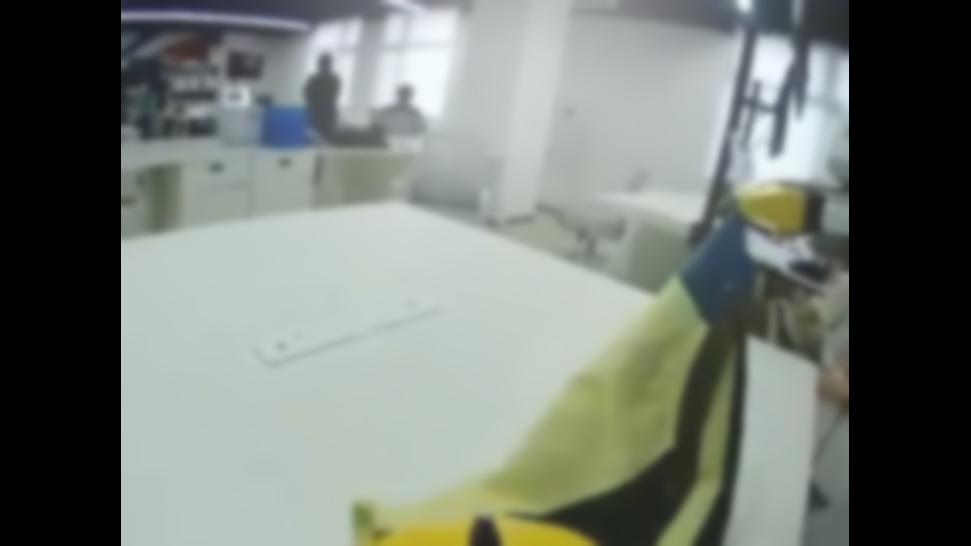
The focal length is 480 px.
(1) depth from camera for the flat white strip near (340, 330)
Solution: About 605 mm.
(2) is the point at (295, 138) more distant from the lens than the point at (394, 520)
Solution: Yes.
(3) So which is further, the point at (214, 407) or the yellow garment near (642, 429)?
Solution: The point at (214, 407).
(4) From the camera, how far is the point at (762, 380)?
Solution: About 661 mm.
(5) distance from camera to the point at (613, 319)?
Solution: About 795 mm.
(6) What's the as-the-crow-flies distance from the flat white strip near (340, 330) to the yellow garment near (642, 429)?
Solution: About 434 mm.
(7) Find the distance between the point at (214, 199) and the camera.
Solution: About 2094 mm.
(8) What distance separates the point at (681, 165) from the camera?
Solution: About 4742 mm.
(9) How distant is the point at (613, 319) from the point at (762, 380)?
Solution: About 279 mm.
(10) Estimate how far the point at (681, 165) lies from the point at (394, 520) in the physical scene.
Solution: About 5124 mm.
